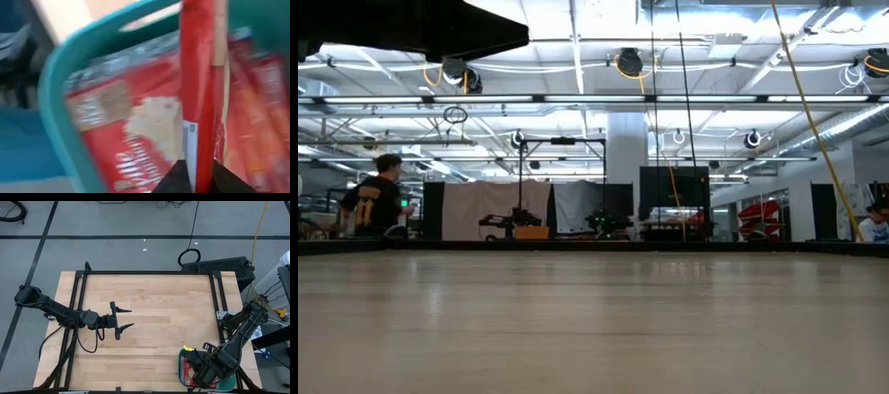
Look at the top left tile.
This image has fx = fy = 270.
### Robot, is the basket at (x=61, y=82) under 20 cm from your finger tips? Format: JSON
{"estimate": true}

